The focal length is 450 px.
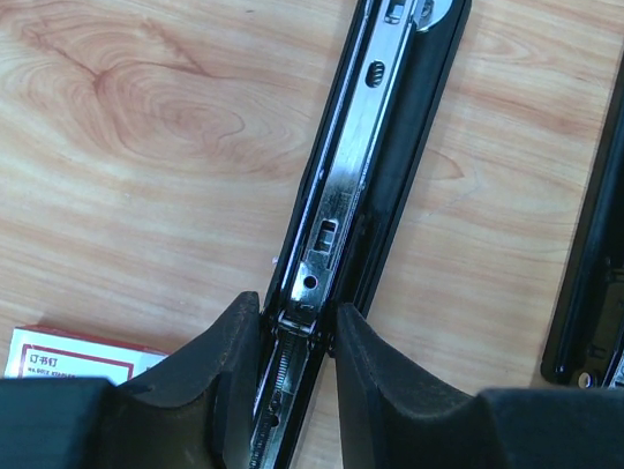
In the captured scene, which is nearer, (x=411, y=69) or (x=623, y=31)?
(x=411, y=69)

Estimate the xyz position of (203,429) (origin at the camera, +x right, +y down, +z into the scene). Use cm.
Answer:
(-1.6, 2.8, 6.3)

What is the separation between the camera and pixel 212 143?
0.594 feet

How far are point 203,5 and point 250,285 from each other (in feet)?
0.378

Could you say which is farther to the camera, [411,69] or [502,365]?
[502,365]

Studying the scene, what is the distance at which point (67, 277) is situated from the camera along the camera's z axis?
177 mm

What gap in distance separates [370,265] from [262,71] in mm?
91

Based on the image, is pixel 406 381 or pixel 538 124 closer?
pixel 406 381

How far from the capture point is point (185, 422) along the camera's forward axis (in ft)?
0.176

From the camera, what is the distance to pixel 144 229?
179mm

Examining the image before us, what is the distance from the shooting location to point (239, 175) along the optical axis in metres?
0.180

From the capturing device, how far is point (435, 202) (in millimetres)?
180

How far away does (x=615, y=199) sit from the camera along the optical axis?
0.173m

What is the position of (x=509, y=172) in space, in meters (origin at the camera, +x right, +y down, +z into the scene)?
(0.078, -0.024, 0.181)

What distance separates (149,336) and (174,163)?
70mm

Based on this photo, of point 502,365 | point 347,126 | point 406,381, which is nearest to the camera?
point 406,381

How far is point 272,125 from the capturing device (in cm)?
18.2

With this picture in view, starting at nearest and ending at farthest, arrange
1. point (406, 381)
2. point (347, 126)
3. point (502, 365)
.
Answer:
point (406, 381) < point (347, 126) < point (502, 365)

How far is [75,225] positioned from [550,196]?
0.625 feet

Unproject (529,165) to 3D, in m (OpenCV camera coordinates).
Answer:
(0.087, -0.027, 0.182)

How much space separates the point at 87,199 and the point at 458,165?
0.491 feet

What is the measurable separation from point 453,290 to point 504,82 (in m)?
0.086

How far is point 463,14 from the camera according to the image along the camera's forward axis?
0.510ft
